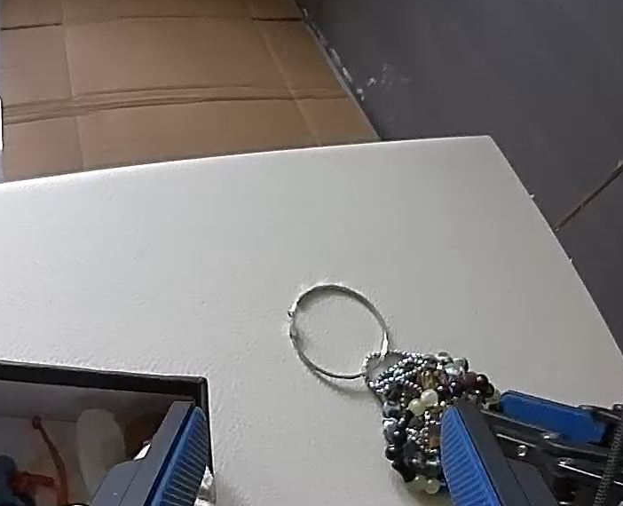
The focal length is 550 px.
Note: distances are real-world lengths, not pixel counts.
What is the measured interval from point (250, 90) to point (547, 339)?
834mm

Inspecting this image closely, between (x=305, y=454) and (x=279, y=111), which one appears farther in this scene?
(x=279, y=111)

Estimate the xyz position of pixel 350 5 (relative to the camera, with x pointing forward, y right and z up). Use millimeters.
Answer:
(1069, 80, 522)

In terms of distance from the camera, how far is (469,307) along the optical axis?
0.302 metres

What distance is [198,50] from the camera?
103.0 cm

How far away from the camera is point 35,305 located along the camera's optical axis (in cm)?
21.6

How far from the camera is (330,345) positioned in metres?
0.259

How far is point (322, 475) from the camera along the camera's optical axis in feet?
0.730

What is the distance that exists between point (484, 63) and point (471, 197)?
1.810 feet

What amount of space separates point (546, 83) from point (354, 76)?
472 mm

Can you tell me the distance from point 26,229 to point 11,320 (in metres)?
0.047

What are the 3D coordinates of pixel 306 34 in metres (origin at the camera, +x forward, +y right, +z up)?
(1.186, -0.012, 0.502)

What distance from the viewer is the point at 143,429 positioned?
0.172 meters

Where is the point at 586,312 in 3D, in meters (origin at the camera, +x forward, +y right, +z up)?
(0.334, 0.185, -0.039)

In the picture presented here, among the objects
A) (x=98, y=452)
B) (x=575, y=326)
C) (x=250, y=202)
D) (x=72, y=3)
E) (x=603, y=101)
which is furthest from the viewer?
(x=72, y=3)

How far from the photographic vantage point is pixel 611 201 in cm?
65.9

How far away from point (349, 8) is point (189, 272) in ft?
3.217

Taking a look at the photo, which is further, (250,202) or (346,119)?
(346,119)

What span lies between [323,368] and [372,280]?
0.061 metres

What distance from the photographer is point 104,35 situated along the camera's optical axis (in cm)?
96.9

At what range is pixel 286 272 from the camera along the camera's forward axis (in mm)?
273

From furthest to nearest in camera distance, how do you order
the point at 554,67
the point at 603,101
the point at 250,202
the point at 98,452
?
the point at 554,67 → the point at 603,101 → the point at 250,202 → the point at 98,452

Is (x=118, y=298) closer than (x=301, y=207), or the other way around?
(x=118, y=298)
